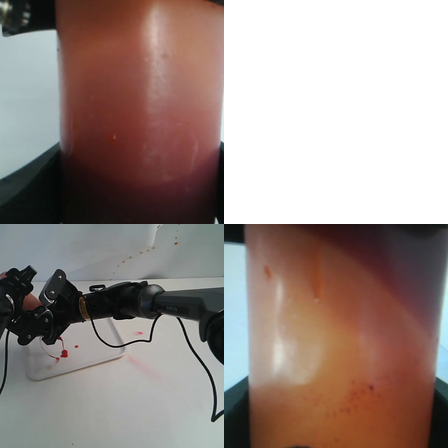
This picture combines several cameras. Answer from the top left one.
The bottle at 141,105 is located 58 millimeters from the end effector's fingertips.
